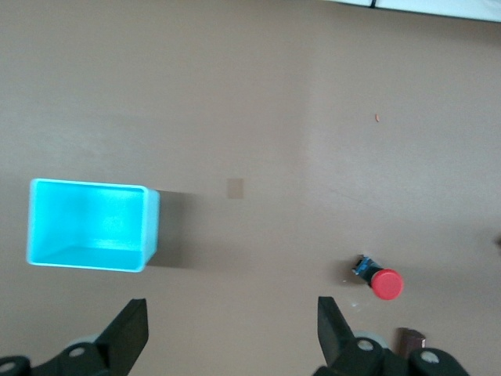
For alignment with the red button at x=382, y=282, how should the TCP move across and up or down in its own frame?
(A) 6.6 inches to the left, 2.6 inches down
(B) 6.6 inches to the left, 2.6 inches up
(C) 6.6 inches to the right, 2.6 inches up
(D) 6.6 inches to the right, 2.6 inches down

(D) 6.6 inches to the right, 2.6 inches down

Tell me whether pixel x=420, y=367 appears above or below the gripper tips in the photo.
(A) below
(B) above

(A) below

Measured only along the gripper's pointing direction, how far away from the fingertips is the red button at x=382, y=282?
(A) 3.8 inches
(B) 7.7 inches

(B) 7.7 inches

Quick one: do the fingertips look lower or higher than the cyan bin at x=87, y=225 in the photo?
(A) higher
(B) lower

(B) lower

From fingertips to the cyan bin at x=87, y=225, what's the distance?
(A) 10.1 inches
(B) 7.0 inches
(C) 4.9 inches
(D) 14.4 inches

(D) 14.4 inches

